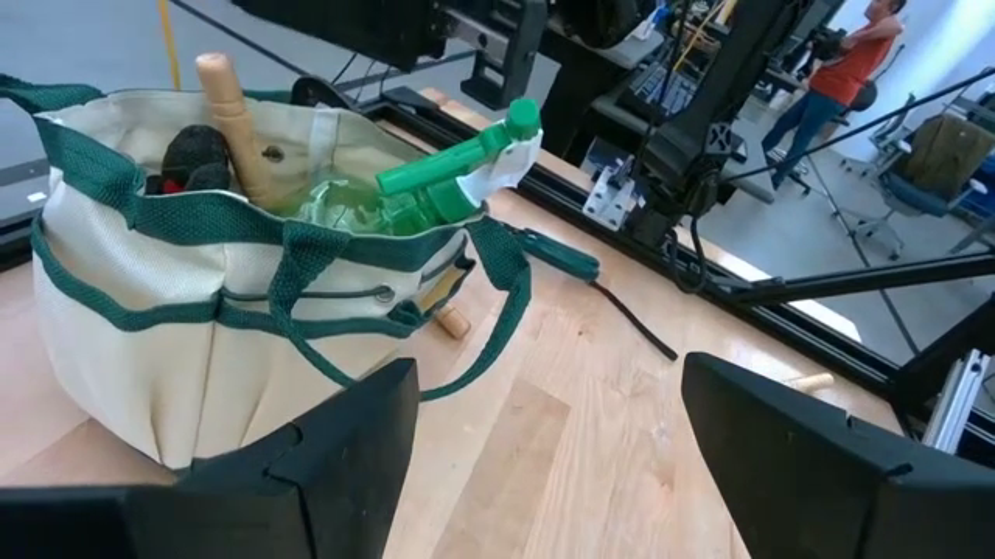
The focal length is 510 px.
**Question:** With depth held fixed, what translation aligns the gripper with the green spray bottle seen at (x=445, y=176)? Answer in a sentence.
**Answer:** Pointing the fingers straight at the green spray bottle seen at (x=445, y=176) calls for a shift of 36 millimeters to the left and 23 millimeters up.

**Question:** How far left or right, up or down, and forward or back must the fingertips move to reach the wooden handle seen at (x=235, y=107)? Answer in a sentence.
**Answer:** Your fingertips get to the wooden handle seen at (x=235, y=107) if you move the hand 141 millimeters to the left, 53 millimeters up and 162 millimeters forward.

**Question:** Need the left-right offset of the dark glove seen at (x=192, y=156) wrt the fingertips. Answer in a sentence.
**Answer:** Taken left-right from the claw, the dark glove seen at (x=192, y=156) is located 155 millimeters to the left.

